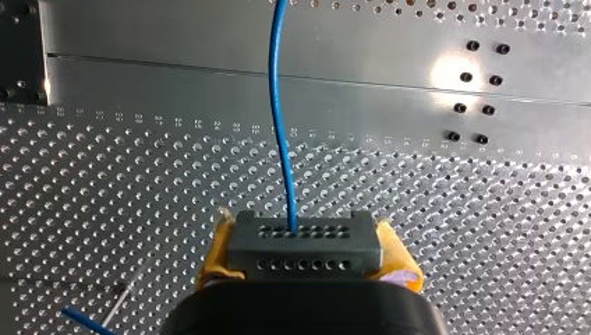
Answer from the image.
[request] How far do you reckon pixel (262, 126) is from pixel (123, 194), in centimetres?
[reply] 17.3 cm.
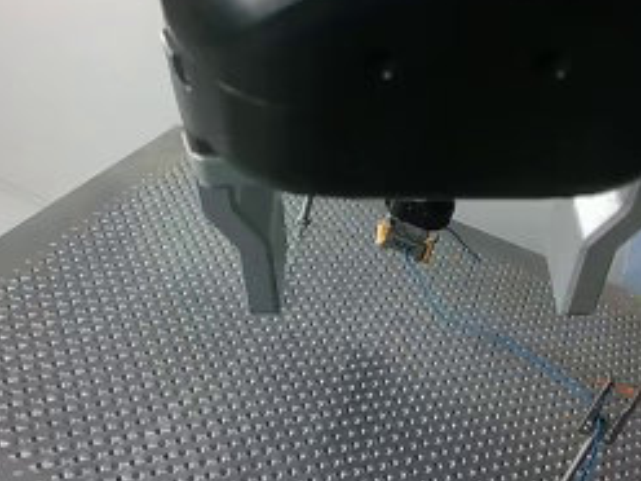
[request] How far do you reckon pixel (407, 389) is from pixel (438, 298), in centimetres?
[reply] 18.0 cm.
